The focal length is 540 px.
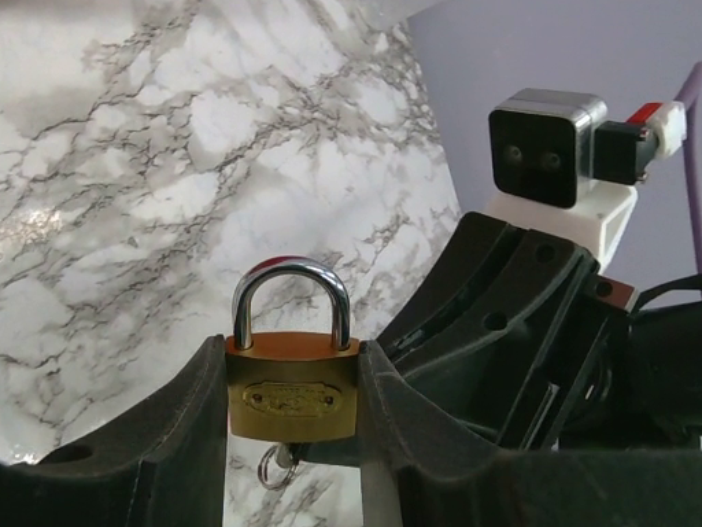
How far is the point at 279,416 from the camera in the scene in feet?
0.47

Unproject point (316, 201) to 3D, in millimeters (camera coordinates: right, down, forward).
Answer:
(-30, -52, 453)

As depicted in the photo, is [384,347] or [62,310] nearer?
[384,347]

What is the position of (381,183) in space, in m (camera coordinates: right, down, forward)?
(0.031, -0.081, 0.553)

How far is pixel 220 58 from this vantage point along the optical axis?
0.39 metres

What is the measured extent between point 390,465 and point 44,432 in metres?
0.23

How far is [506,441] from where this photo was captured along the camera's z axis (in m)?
0.20

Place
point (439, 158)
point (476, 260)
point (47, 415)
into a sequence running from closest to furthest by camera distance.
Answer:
point (476, 260) → point (47, 415) → point (439, 158)

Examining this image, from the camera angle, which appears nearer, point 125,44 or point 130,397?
point 130,397

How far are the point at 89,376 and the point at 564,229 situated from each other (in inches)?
9.21

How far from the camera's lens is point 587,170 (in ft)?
0.73

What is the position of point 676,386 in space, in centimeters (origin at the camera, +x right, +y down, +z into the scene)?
(14.1, 5.3, 23.7)

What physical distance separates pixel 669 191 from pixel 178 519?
2.266 feet

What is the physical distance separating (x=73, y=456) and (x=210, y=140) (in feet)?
1.04

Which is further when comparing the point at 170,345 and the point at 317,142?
the point at 317,142

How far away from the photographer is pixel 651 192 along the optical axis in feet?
2.12

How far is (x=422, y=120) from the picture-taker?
669mm

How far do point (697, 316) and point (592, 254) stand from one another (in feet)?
0.21

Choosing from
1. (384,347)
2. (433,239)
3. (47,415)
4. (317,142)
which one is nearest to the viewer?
(384,347)

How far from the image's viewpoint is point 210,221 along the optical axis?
35.0 cm

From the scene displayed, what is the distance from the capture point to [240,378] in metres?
0.14

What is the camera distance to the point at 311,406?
144mm

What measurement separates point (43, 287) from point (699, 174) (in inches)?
26.04
